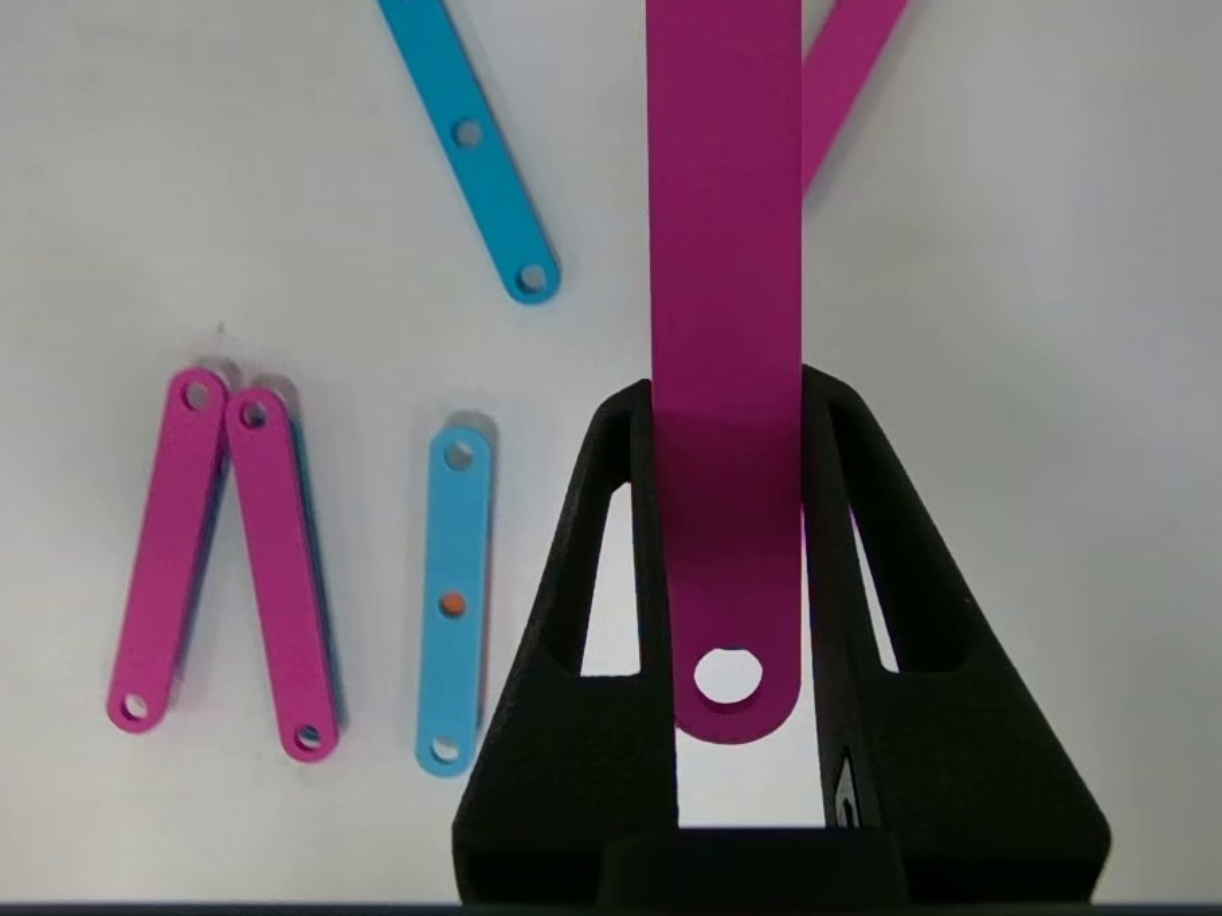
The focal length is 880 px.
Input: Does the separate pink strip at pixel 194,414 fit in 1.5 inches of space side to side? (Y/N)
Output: Y
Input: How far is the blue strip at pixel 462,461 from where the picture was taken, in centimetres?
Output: 28.9 centimetres
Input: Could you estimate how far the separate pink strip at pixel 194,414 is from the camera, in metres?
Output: 0.287 metres
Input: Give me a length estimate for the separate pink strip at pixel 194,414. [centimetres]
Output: 12.8 centimetres
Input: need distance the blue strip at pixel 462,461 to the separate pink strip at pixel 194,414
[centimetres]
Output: 9.0 centimetres
